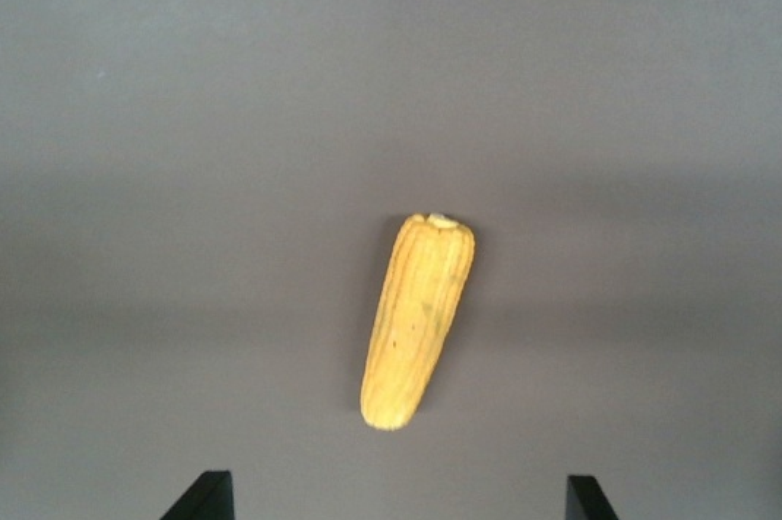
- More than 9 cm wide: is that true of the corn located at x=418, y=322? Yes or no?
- no
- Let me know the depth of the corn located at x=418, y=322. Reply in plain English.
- Along the camera's viewing axis, the corn located at x=418, y=322 is 36.3 cm out.
